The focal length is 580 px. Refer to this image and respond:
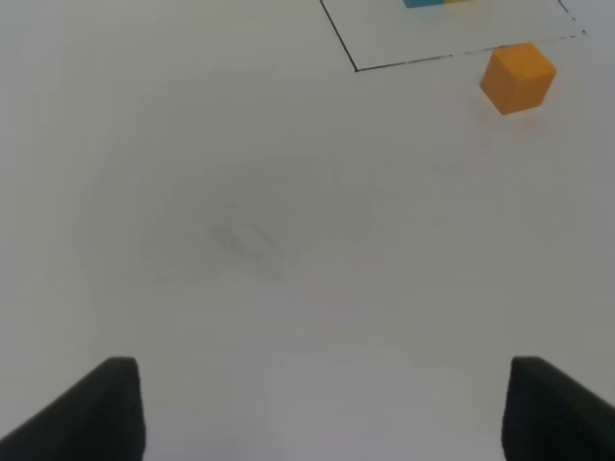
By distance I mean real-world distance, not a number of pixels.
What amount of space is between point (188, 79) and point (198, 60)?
0.026 meters

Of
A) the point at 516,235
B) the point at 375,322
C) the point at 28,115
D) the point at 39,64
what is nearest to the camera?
the point at 375,322

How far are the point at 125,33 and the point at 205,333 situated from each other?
1.014 ft

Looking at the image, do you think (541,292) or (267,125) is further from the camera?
(267,125)

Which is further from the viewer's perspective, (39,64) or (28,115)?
(39,64)

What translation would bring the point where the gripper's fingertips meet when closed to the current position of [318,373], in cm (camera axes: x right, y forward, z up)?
(0.0, 23.7, -5.6)

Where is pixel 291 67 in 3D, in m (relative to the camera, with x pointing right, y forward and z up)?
(-0.019, 0.518, 0.148)

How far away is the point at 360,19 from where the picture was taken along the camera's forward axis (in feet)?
1.844

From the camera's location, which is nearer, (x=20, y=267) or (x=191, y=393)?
(x=191, y=393)

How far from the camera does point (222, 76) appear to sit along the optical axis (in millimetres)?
506

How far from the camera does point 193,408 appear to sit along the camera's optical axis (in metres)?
0.343

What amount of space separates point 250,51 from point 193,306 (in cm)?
25.8

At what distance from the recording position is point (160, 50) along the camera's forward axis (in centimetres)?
52.0

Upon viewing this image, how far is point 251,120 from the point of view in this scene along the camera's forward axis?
479 millimetres

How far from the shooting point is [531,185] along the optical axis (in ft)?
1.497

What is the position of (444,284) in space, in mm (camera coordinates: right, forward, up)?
(90, 401, -35)

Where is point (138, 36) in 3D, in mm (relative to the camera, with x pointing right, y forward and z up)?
(-157, 529, 178)

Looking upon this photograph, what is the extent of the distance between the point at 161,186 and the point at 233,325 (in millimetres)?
127

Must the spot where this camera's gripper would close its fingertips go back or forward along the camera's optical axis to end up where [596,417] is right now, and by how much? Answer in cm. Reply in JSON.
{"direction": "back", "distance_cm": 2.9}

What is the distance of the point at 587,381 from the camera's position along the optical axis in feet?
1.205

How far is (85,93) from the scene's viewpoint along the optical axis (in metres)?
0.485

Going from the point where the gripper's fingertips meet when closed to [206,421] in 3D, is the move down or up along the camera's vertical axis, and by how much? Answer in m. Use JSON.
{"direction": "down", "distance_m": 0.078}

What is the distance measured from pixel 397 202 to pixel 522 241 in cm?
9.4

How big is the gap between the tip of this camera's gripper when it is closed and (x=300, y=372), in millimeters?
243

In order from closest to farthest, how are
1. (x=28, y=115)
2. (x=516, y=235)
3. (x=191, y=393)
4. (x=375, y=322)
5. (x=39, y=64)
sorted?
(x=191, y=393) < (x=375, y=322) < (x=516, y=235) < (x=28, y=115) < (x=39, y=64)

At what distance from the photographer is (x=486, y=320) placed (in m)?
0.388

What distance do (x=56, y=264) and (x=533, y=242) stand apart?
334 millimetres
